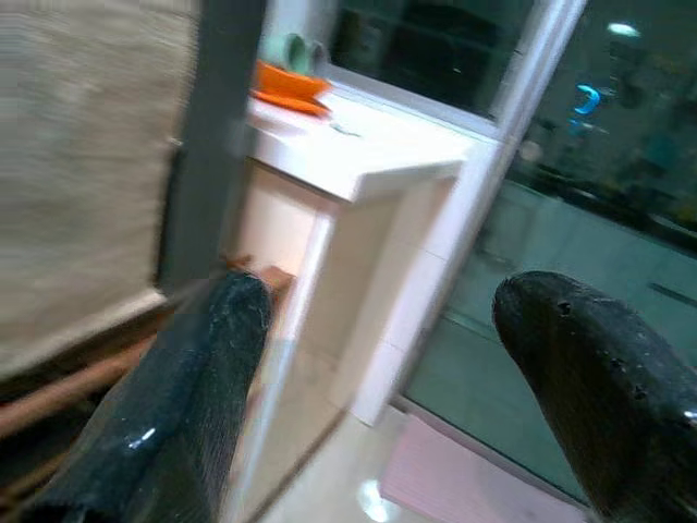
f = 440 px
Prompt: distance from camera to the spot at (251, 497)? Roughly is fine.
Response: It's about 78 cm away.

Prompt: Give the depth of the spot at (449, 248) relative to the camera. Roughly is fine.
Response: 100 cm, roughly.

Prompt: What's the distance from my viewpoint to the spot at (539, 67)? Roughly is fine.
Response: The camera is 89 cm from the spot at (539, 67).

